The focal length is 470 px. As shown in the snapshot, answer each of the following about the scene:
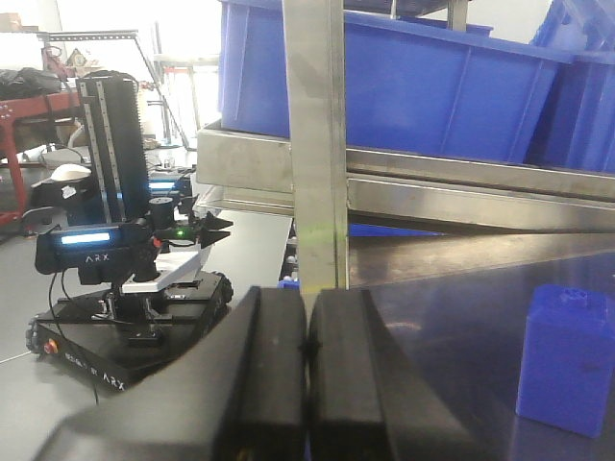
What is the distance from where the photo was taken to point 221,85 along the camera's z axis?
0.62 m

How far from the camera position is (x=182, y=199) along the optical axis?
1319 mm

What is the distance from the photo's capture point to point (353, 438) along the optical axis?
0.07 metres

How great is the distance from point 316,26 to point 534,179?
332 mm

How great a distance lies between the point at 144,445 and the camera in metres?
0.06

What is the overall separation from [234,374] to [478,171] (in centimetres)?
57.7

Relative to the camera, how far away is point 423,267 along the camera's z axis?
0.48 m

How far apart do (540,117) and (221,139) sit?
17.51 inches

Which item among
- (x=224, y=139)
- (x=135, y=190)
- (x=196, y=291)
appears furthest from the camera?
(x=196, y=291)

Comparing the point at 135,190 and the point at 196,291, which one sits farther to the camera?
the point at 196,291

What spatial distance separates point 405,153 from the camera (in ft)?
1.97

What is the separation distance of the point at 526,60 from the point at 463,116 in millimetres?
103

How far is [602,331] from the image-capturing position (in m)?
0.31

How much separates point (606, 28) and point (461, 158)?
24.7 centimetres

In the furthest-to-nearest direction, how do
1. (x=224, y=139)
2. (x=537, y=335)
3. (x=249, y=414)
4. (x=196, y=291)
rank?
(x=196, y=291) > (x=224, y=139) > (x=537, y=335) > (x=249, y=414)

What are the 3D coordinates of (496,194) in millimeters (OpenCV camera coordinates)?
(243, -18, 568)

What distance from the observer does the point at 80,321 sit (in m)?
1.48

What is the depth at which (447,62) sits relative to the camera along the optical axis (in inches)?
24.23

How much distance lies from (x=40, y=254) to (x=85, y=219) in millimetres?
136

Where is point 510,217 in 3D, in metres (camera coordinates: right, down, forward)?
(0.262, 0.010, 0.572)

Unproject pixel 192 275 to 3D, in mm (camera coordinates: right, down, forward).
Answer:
(-352, 229, 1646)

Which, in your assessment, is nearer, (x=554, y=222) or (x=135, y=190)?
(x=554, y=222)

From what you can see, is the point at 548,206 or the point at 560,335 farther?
the point at 548,206
